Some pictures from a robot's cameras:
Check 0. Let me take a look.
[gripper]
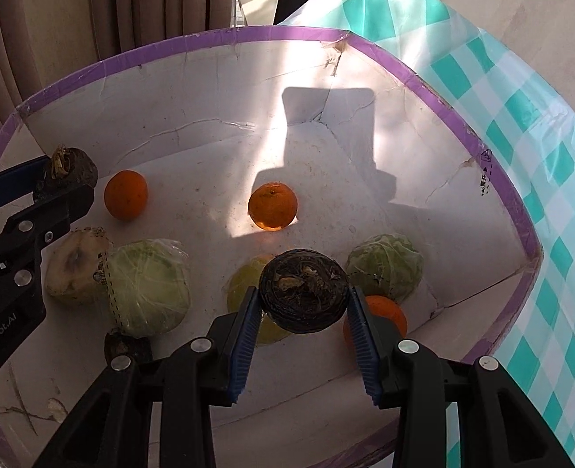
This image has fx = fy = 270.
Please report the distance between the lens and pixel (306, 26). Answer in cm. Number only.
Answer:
19.4
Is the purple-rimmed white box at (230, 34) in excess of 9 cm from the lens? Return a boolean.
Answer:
true
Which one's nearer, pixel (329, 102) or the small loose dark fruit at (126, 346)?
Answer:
small loose dark fruit at (126, 346)
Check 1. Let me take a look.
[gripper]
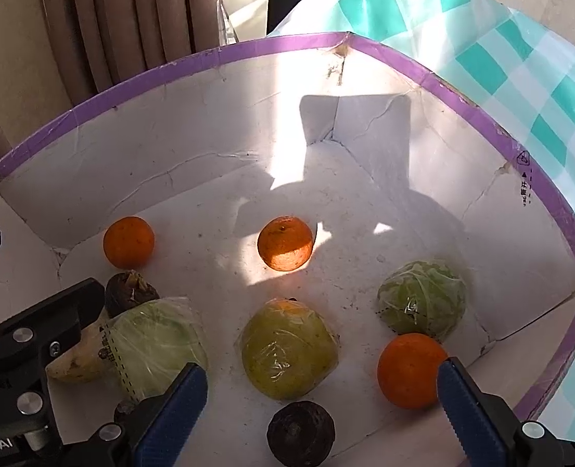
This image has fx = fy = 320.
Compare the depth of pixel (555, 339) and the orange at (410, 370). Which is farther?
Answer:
orange at (410, 370)
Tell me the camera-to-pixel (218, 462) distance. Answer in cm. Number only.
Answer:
15.7
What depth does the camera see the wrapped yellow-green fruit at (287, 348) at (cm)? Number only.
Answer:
17.1
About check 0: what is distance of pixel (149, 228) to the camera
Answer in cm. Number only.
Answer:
21.1
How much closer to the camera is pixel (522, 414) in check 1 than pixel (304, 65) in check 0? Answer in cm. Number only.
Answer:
14.6
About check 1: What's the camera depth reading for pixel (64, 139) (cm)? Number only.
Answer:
18.2
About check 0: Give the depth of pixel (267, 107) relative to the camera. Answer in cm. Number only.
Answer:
25.1
